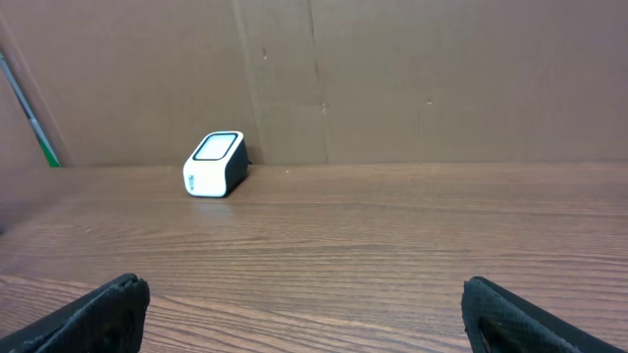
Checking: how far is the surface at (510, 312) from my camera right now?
3 inches
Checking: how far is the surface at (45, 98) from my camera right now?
33 inches
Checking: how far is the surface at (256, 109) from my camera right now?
26 inches
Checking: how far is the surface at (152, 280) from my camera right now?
16 inches
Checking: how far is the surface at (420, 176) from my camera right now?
22 inches
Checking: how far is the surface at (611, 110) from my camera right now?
19 inches
